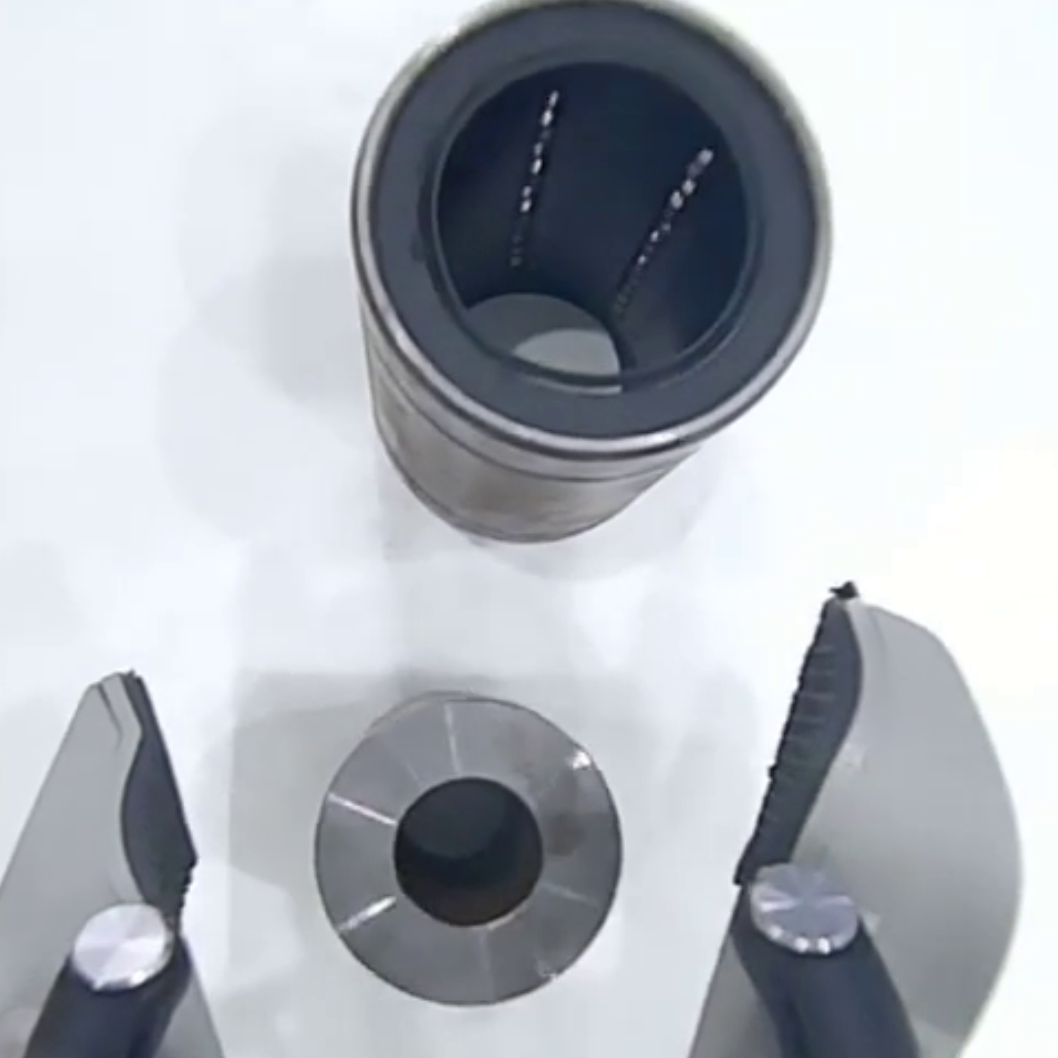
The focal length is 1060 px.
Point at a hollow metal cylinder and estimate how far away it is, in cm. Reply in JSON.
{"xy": [592, 218], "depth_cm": 14.6}
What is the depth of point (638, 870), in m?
0.183
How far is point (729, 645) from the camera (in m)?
0.184
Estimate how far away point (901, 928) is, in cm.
9.6
